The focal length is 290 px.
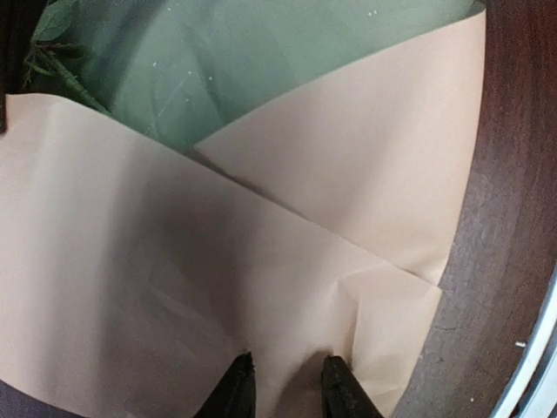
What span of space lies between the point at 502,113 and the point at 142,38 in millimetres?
189

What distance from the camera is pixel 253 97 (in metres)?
0.12

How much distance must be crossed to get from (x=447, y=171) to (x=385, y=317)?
0.06 metres

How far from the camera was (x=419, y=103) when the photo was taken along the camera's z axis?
4.15 inches

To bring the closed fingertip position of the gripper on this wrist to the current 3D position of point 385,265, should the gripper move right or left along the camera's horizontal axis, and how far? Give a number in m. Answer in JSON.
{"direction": "right", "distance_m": 0.036}

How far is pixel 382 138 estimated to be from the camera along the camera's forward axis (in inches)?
4.19

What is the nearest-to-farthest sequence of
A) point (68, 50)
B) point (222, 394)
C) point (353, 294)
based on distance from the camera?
1. point (222, 394)
2. point (353, 294)
3. point (68, 50)

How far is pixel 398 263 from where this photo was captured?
0.10 m

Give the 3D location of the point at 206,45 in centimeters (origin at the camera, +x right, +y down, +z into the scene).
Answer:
(-3.9, -8.5, 12.4)

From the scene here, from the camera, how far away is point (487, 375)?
9.6 cm

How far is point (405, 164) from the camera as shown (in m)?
0.10

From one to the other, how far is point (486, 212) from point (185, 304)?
0.417ft

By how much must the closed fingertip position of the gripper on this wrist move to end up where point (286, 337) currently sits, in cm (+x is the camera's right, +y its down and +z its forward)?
(-0.1, -1.0, 0.5)

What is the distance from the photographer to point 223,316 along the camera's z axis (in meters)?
0.10

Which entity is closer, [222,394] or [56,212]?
[222,394]

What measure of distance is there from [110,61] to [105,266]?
118 millimetres

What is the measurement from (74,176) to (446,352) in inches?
7.31

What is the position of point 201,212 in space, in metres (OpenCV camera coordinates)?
(-0.033, -0.002, 0.111)

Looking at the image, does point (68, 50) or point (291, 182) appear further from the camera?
point (68, 50)

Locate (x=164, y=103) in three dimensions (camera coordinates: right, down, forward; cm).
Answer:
(-5.9, -5.6, 12.7)

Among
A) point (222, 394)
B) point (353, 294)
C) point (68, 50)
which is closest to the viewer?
point (222, 394)

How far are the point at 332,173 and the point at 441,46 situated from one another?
81 millimetres

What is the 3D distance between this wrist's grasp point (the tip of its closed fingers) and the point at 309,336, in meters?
0.01

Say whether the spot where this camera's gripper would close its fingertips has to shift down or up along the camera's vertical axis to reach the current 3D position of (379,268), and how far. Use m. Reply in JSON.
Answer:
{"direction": "up", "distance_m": 0.035}

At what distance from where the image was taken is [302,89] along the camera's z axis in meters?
0.12

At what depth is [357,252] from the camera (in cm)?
10.2
